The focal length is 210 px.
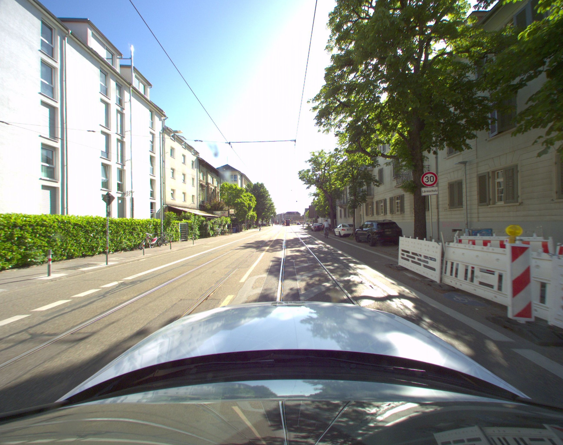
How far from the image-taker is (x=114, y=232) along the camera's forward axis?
11.9 m

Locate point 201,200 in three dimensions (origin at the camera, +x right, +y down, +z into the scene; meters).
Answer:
(-15.53, -3.86, 38.82)

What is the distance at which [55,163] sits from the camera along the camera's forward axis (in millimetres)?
14437

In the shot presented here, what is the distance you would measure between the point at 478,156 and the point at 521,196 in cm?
308

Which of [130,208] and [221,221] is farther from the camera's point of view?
[221,221]

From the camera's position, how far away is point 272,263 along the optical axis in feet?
26.4

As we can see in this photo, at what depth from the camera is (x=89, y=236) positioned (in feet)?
34.0

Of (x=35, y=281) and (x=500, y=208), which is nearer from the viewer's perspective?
(x=35, y=281)

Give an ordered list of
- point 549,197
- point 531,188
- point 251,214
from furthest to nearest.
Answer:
point 251,214, point 531,188, point 549,197

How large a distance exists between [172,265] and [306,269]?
508cm

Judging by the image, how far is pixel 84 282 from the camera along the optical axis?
599 cm

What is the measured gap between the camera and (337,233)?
73.0ft

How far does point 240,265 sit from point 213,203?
105 ft

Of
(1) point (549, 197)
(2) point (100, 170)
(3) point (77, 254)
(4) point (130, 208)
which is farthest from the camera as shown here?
(4) point (130, 208)

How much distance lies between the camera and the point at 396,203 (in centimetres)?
2043

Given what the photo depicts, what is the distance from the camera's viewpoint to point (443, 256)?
5086 millimetres

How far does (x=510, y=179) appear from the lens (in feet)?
31.8

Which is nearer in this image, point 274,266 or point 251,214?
point 274,266

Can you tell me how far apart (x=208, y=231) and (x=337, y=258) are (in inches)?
828

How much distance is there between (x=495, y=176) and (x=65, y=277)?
724 inches

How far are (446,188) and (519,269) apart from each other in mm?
13136

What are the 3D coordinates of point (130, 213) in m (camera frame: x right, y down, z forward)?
(-15.02, -0.74, 20.40)

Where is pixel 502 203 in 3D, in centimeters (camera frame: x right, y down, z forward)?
(1024, -81, 991)
